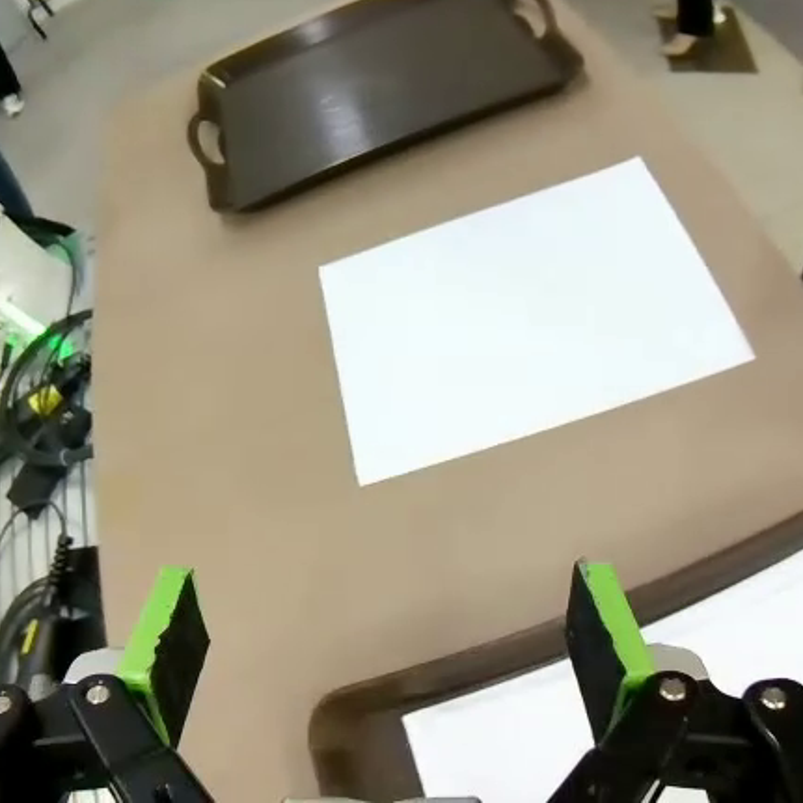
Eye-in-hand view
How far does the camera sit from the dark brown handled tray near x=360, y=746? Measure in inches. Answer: 15.0 in
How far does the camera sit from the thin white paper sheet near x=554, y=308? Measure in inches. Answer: 19.5 in
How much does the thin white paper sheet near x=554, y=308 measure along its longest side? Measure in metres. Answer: 0.297 m
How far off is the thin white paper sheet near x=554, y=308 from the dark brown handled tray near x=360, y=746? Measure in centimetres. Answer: 33.7 cm
